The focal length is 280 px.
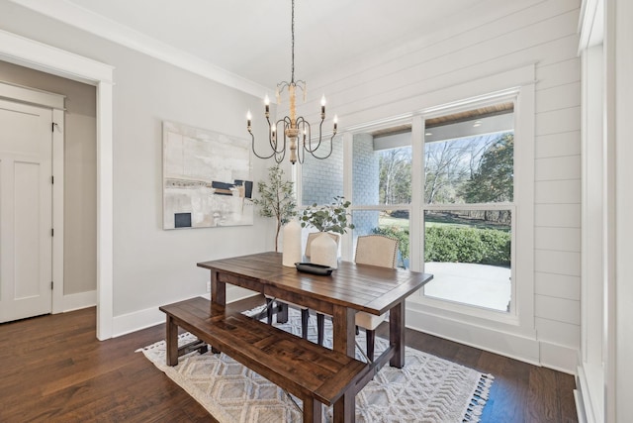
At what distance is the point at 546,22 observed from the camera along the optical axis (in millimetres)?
2229

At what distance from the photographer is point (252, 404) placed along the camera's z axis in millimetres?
1798

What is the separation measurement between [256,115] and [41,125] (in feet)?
8.37

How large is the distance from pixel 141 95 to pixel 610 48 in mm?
3581

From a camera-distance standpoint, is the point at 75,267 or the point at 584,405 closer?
the point at 584,405

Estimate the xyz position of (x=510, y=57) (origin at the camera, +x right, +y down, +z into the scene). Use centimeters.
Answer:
(168, -133, 239)

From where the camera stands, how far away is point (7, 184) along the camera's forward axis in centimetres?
308

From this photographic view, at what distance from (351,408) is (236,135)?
3.42m

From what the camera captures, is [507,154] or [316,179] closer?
[507,154]

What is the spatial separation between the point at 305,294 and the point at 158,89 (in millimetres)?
2879

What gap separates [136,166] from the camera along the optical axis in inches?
115

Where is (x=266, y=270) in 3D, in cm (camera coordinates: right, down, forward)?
(-40, 47, 219)

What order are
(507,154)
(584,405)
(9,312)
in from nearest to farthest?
(584,405) → (507,154) → (9,312)

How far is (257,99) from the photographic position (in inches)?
161

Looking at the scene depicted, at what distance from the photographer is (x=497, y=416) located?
169cm

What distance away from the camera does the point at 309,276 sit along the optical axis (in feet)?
6.68

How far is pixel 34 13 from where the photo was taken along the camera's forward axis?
2340mm

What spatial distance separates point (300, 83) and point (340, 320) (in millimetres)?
3368

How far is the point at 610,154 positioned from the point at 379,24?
2483 mm

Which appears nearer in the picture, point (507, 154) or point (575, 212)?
point (575, 212)

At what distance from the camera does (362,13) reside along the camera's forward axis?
8.45ft

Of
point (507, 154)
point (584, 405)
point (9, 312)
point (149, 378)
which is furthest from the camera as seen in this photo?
point (9, 312)

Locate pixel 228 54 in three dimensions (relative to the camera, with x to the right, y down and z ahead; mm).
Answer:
(-1044, -1864, 3291)
